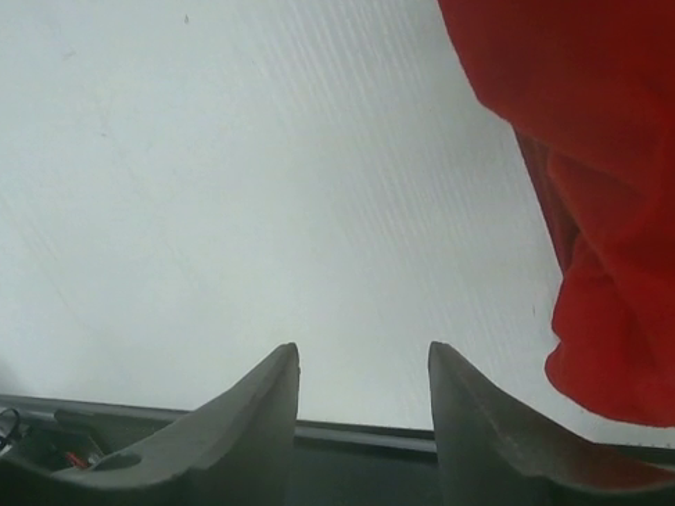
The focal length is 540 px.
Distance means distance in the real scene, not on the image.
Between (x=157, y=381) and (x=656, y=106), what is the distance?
406 mm

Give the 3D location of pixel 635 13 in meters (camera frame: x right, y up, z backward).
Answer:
(0.079, 0.063, -0.141)

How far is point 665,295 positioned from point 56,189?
361 mm

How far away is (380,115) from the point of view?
0.24m

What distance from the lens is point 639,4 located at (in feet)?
0.46

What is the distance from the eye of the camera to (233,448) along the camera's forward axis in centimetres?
8.6

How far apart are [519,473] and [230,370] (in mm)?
345

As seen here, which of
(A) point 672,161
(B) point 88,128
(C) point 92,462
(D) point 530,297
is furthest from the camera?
(B) point 88,128

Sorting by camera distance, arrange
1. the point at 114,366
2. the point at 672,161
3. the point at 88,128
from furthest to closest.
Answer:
the point at 114,366, the point at 88,128, the point at 672,161

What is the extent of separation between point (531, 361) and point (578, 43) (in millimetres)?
171

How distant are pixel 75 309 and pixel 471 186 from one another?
1.131 ft

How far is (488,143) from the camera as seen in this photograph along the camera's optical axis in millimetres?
225

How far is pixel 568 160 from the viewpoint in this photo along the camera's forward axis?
6.51 inches

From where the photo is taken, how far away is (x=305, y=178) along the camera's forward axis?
27.5cm

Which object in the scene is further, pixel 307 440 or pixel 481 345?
pixel 307 440

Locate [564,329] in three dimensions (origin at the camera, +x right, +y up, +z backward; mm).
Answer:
(90, -30, -205)

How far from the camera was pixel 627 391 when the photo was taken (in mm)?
207

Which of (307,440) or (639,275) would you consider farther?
(307,440)

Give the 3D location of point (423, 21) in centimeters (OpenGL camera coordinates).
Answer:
(3.4, 9.0, -21.4)

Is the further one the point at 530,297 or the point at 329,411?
the point at 329,411

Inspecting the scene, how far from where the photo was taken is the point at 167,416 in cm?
46.1

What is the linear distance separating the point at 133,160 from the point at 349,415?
213 millimetres

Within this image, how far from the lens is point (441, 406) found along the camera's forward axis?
0.12 metres
